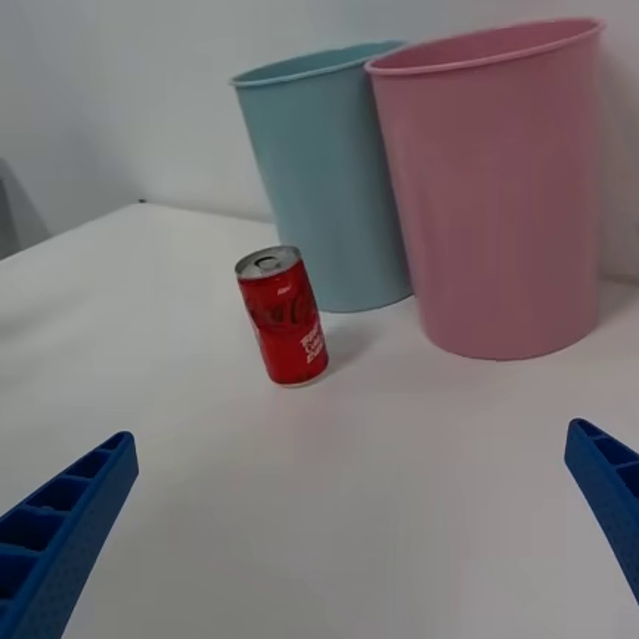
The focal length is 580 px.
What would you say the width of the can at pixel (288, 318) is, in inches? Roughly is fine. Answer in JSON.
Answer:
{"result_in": 2}
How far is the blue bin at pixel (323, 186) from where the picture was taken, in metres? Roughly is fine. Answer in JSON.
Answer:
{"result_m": 0.50}
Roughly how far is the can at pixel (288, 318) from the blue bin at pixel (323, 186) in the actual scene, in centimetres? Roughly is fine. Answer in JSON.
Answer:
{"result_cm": 13}
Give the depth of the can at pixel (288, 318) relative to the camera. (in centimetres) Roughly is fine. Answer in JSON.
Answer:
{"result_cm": 44}
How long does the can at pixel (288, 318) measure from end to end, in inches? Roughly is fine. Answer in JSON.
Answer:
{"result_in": 4}
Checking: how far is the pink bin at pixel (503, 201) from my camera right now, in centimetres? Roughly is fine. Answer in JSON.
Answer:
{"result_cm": 38}
